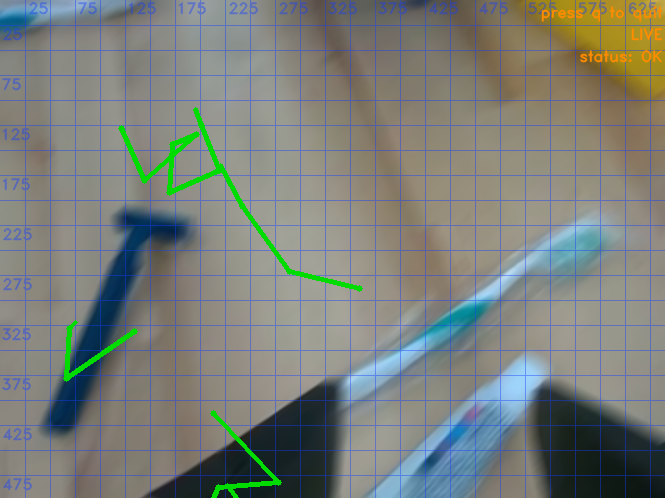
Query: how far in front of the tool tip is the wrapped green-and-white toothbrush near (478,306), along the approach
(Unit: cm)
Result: I'd say 14.0 cm.
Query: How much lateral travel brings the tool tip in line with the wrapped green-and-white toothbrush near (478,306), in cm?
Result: Something like 2.6 cm right.
